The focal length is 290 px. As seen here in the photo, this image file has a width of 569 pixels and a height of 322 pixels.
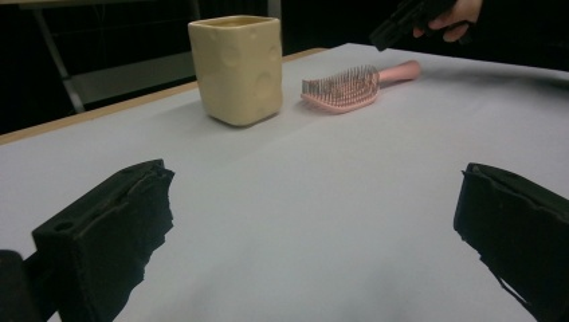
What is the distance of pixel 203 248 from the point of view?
0.639ft

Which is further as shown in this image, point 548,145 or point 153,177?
point 548,145

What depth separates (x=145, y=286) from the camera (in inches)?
6.78

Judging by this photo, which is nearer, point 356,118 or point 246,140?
point 246,140

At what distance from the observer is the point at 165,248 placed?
0.642ft

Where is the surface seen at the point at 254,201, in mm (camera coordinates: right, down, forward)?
(-23, 33, 233)

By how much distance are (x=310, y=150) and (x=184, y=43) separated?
1.78m

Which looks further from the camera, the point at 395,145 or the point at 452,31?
the point at 452,31

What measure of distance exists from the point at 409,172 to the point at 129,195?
0.24 meters

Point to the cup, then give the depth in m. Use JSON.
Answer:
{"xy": [236, 71], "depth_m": 0.306}

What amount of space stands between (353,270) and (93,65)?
1.76m

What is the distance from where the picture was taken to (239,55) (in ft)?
0.98

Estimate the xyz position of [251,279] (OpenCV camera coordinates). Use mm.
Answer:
(-19, 72, 174)

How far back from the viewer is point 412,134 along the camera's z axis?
12.65 inches

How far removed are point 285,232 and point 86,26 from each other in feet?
5.56

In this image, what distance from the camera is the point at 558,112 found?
14.20 inches

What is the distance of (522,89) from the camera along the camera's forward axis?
0.43 metres

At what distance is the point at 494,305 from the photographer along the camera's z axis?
156mm
